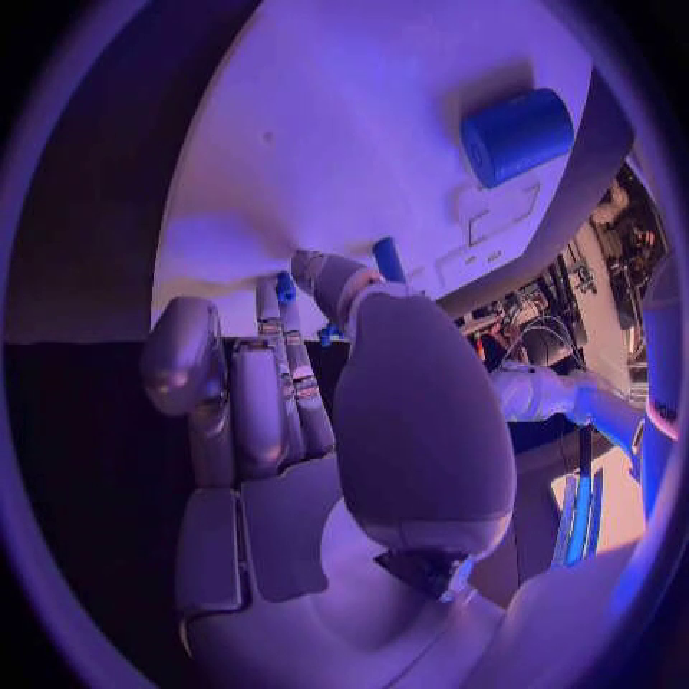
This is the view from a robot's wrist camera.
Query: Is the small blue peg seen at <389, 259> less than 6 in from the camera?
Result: Yes.
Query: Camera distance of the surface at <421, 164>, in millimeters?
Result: 81 mm.
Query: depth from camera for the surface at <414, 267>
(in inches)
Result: 7.3 in.
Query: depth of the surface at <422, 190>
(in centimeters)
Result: 9.8 cm.
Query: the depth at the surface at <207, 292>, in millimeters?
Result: 119 mm.
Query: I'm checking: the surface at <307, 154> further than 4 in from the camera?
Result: No.
